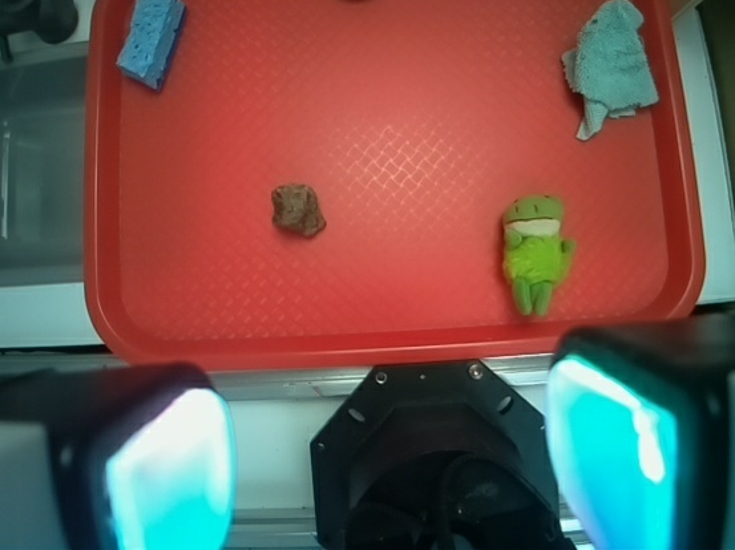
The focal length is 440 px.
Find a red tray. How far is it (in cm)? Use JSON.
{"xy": [388, 336], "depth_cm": 28.6}
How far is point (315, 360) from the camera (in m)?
0.276
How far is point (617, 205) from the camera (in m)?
0.301
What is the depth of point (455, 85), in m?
0.307
